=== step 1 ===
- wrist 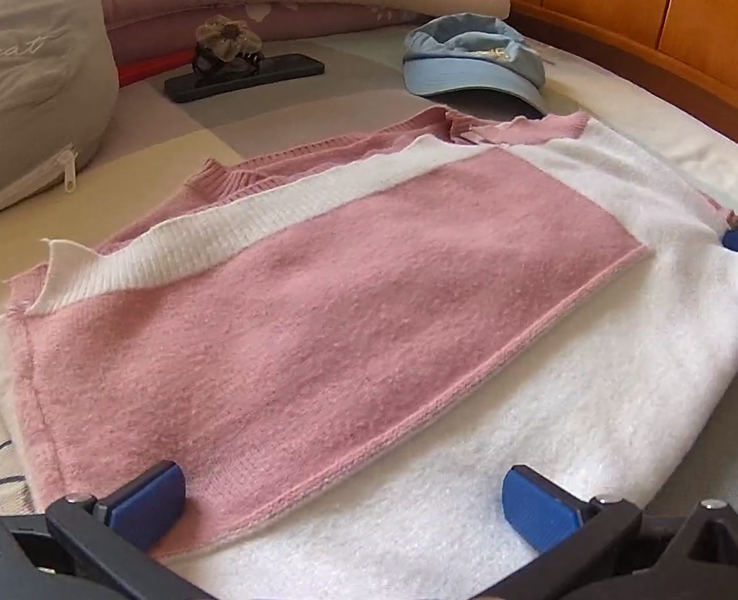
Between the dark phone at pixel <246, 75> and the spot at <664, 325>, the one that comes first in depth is the spot at <664, 325>.
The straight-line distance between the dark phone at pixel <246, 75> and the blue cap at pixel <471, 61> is 24 cm.
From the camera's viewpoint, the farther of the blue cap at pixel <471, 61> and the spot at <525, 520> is the blue cap at pixel <471, 61>.
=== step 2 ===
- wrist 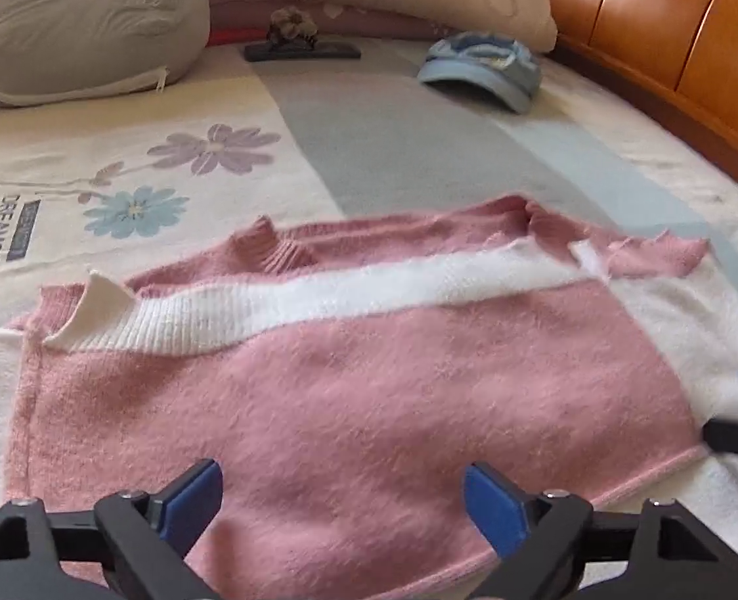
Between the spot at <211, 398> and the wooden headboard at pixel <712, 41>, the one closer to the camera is the spot at <211, 398>.
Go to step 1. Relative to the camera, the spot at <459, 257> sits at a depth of 24 cm.
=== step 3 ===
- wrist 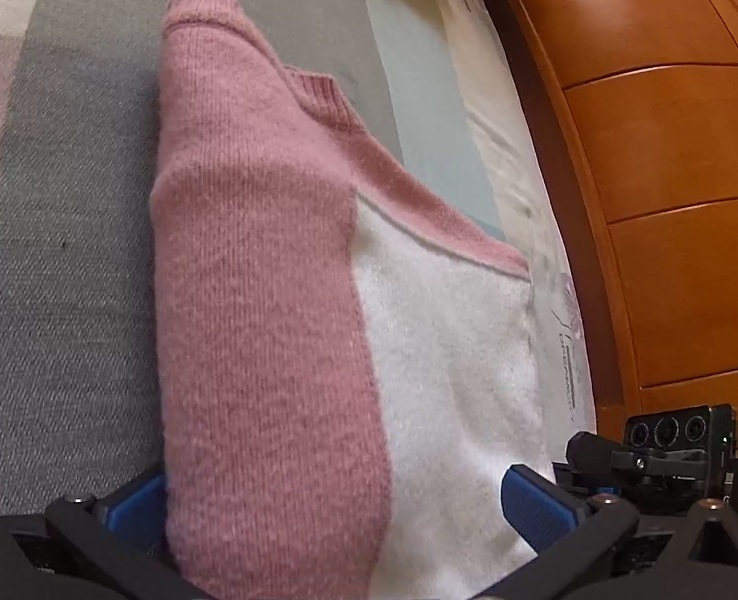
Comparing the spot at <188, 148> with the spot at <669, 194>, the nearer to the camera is the spot at <188, 148>.
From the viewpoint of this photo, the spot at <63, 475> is 10 cm away.
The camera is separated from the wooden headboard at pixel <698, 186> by 64 cm.
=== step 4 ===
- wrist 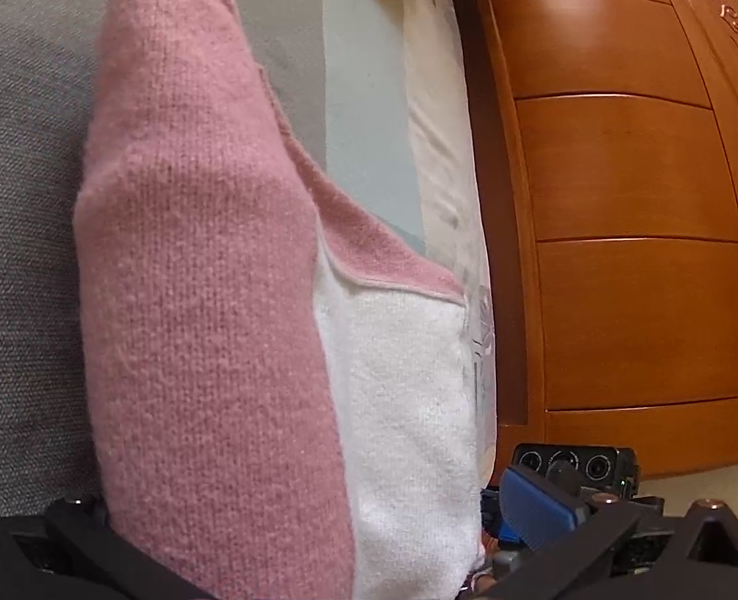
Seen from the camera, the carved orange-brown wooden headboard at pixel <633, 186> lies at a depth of 68 cm.
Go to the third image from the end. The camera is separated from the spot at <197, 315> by 20 cm.
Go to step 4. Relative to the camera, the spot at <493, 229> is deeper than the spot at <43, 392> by 61 cm.
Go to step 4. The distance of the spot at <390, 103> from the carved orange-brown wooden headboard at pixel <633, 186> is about 47 cm.
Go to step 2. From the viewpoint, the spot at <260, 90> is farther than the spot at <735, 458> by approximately 30 cm.
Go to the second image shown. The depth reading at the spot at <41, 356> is 17 cm.
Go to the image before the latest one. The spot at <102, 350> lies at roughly 12 cm from the camera.
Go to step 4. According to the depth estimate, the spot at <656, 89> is 70 cm from the camera.
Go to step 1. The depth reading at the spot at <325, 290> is 21 cm.
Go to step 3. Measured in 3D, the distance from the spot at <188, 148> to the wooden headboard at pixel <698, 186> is 79 cm.
